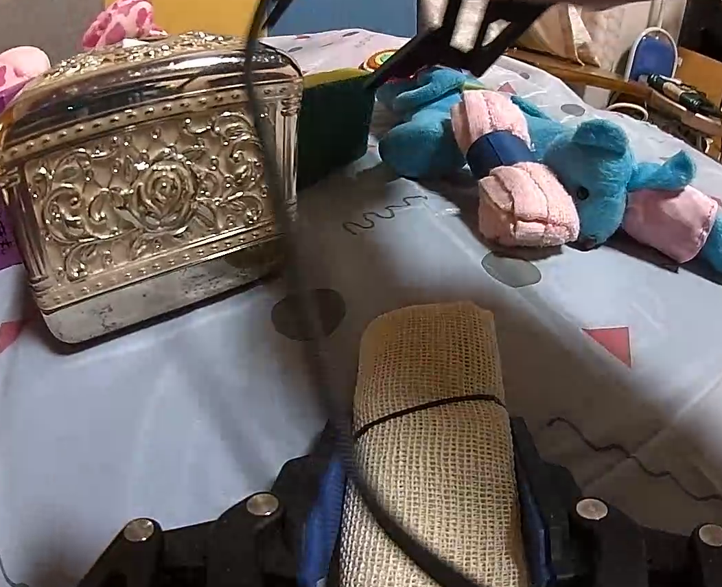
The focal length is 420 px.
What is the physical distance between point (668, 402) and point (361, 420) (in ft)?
0.394

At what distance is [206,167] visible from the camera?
14.0 cm

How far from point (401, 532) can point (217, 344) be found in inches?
4.01

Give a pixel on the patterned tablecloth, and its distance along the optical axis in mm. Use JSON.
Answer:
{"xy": [668, 317], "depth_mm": 170}

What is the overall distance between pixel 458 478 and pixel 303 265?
131 millimetres

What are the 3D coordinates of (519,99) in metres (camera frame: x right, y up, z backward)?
(0.132, 0.172, -0.322)

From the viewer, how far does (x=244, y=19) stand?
2.530ft

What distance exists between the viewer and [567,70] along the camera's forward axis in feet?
2.772

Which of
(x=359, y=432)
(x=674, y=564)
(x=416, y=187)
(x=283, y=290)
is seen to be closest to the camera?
(x=674, y=564)

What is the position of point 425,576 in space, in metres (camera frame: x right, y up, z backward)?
(0.011, -0.059, -0.073)

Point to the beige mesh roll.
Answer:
[429, 454]

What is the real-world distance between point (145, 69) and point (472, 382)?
0.464 ft

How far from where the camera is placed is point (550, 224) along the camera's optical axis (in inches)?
7.82

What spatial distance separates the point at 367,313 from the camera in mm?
170

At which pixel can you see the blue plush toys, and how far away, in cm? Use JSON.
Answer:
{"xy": [566, 179], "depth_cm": 21.4}

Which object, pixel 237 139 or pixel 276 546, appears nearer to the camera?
pixel 276 546

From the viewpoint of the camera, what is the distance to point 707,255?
19.8 centimetres

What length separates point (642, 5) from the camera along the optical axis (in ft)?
4.239

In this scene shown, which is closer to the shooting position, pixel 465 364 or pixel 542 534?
pixel 542 534

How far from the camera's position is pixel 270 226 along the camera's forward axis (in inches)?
6.72
